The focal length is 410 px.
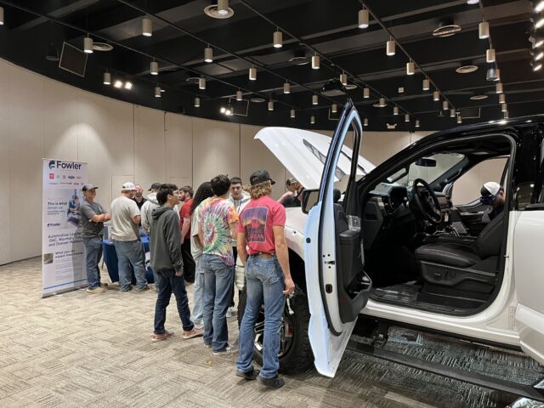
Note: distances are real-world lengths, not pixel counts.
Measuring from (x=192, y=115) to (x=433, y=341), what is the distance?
906 cm

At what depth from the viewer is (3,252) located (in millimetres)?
7355

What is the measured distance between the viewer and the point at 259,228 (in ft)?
8.98

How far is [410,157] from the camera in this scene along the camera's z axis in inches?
102

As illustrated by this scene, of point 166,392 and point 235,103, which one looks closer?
point 166,392

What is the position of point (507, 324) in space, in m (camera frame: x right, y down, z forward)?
(1.21, 0.61, 2.08)

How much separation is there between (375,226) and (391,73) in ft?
21.3

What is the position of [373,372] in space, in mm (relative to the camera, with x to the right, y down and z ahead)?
(748, 1243, 2996)

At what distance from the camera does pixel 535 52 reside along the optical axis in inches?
237

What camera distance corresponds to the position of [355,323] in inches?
107

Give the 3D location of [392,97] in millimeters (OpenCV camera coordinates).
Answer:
(2997, -2658, 10133)

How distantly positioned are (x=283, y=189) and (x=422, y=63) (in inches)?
262

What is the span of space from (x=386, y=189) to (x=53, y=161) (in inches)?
170

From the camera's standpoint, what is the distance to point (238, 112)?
11.2m

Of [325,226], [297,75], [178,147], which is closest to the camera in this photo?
[325,226]

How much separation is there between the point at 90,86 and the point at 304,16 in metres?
5.19

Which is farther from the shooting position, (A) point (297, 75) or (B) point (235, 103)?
(B) point (235, 103)

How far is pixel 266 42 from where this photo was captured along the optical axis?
6.75 meters

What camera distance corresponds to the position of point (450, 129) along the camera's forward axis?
2.46 m

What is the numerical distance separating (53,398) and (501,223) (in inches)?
120

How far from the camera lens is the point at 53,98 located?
8211mm

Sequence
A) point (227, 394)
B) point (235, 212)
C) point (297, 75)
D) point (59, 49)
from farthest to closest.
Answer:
1. point (297, 75)
2. point (59, 49)
3. point (235, 212)
4. point (227, 394)

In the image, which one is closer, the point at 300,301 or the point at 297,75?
the point at 300,301
